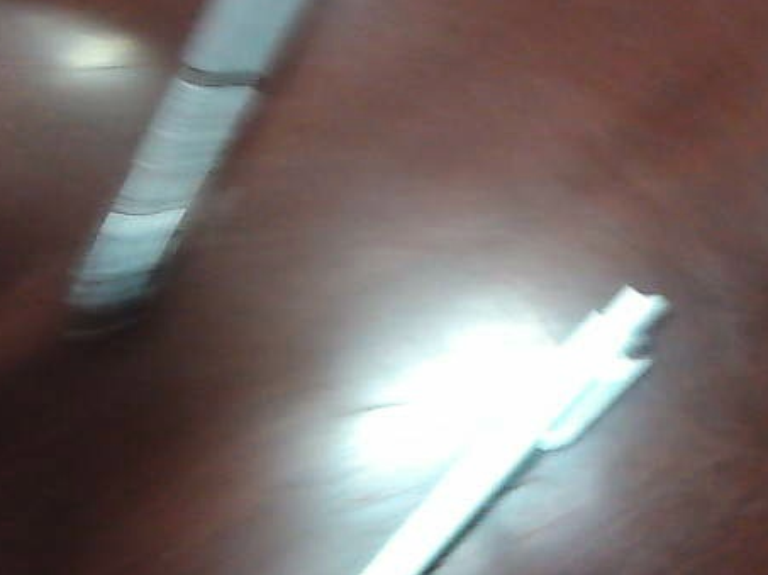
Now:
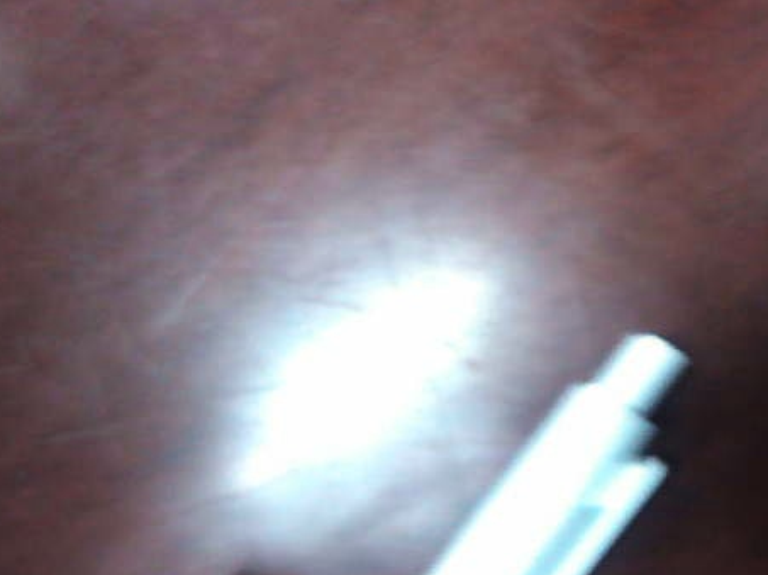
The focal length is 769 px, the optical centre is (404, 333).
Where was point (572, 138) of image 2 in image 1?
[615, 202]
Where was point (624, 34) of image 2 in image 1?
[647, 154]
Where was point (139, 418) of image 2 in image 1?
[369, 329]
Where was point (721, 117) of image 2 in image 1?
[691, 199]
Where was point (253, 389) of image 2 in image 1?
[433, 318]
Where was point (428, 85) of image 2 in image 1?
[543, 170]
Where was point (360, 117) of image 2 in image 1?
[506, 183]
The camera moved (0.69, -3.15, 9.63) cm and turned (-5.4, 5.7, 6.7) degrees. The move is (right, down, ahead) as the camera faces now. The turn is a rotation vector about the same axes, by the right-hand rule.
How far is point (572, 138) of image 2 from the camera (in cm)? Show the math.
In image 1: (615, 202)
Lens distortion: small
With the camera's turn undone = (615, 202) rotated by (5.4, -5.7, -6.7) degrees = (518, 110)
Parallax in x = 518 − 572 = -54 px
Pixels from centre = 518 − 404 = 114 px
Depth = (focal length × move right − pixels from centre × move ahead) / parallax = (769 × 0.69 − 114 × 9.63) / (-54) = (530.61 − 1097.82) / (-54) = -567.21 / (-54) = 10.5 cm
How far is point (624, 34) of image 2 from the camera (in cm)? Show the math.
In image 1: (647, 154)
Lens distortion: small
With the camera's turn undone = (647, 154) rotated by (5.4, -5.7, -6.7) degrees = (544, 58)
Parallax in x = 544 − 624 = -80 px
Pixels from centre = 544 − 404 = 140 px
Depth = (focal length × move right − pixels from centre × move ahead) / parallax = (769 × 0.69 − 140 × 9.63) / (-80) = (530.61 − 1348.2) / (-80) = -817.59 / (-80) = 10.2 cm
